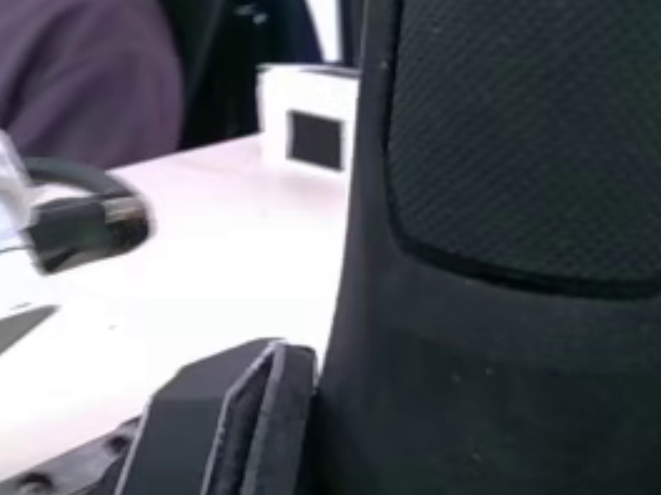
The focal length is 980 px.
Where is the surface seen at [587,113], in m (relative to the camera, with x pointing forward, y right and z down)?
(0.066, 0.017, -0.009)

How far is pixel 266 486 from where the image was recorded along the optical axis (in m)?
0.07

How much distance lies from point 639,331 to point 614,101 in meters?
0.02

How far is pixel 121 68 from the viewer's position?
0.94 meters

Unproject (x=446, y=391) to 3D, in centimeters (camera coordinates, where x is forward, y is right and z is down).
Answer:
(7.2, 0.9, 1.1)

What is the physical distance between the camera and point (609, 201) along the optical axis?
0.07 m

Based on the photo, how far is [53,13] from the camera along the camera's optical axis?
93.5cm

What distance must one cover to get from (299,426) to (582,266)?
0.089 feet

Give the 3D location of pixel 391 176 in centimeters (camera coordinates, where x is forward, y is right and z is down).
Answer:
(7.3, 0.5, -0.5)

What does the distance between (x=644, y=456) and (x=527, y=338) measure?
0.042 ft

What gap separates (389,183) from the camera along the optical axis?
0.241 ft

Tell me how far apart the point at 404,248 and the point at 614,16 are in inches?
0.87

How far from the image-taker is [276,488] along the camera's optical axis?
0.233 feet

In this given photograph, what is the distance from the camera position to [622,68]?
0.212ft

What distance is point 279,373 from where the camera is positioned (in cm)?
8.5

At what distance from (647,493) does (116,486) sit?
0.04m

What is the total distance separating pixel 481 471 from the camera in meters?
0.07

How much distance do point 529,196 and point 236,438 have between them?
0.096ft
